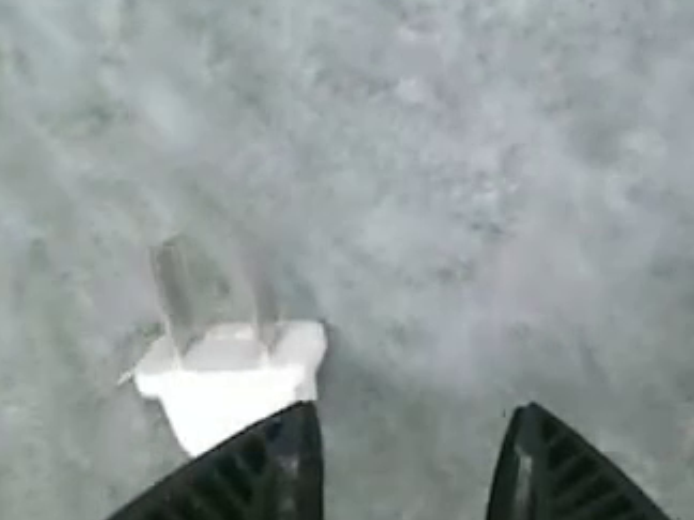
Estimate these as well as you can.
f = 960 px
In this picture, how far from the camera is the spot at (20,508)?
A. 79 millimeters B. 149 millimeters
B
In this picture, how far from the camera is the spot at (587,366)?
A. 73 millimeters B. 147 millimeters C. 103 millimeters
B
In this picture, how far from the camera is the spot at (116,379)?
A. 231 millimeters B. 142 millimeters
B
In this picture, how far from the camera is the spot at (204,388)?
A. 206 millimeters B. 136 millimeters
B
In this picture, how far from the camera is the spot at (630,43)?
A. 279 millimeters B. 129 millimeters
B
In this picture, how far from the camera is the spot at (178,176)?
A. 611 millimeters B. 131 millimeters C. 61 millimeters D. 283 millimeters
B
